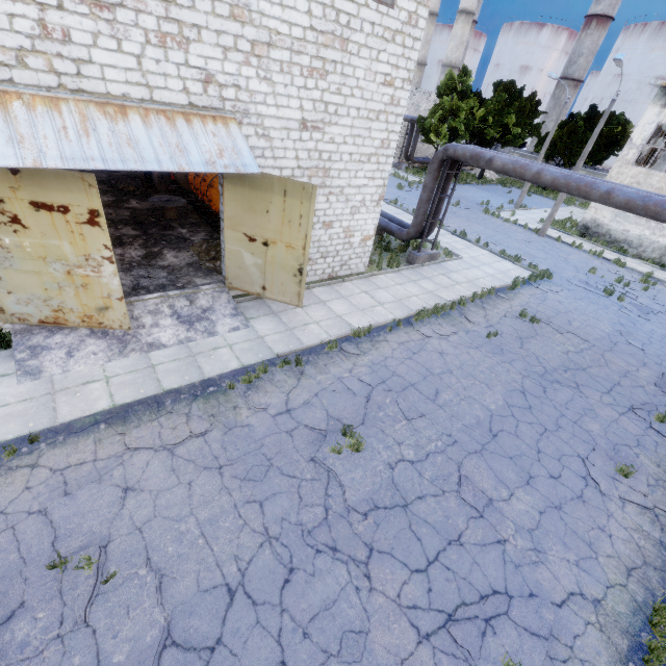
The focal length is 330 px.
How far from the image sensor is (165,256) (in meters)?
12.6

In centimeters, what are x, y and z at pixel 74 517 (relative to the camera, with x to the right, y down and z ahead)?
(-426, 304, 548)

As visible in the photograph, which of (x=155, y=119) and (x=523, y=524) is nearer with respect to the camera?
(x=523, y=524)

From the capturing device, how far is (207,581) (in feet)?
16.8

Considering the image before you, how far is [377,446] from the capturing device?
24.8 ft

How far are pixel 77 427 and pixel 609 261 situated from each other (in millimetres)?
29485

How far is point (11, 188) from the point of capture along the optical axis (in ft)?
21.5

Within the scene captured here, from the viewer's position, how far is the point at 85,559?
16.1 ft

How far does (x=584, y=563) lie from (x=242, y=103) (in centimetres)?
1264

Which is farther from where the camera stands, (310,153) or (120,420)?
(310,153)

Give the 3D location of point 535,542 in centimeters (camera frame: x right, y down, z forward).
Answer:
(390, 404, 641)

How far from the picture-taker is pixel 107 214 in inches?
570

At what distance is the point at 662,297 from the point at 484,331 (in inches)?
557

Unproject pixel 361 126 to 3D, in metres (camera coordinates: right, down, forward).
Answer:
(0.94, -6.77, 10.91)

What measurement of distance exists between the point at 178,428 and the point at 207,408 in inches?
30.0

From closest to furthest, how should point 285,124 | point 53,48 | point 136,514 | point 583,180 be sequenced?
point 136,514, point 53,48, point 285,124, point 583,180

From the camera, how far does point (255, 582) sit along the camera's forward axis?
5.20 metres

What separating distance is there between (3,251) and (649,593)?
47.5 ft

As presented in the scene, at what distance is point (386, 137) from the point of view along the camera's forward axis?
462 inches

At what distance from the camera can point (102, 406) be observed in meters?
7.29

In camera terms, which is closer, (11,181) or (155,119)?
(11,181)

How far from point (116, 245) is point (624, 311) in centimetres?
2256

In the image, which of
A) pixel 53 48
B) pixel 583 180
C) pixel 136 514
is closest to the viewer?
pixel 136 514
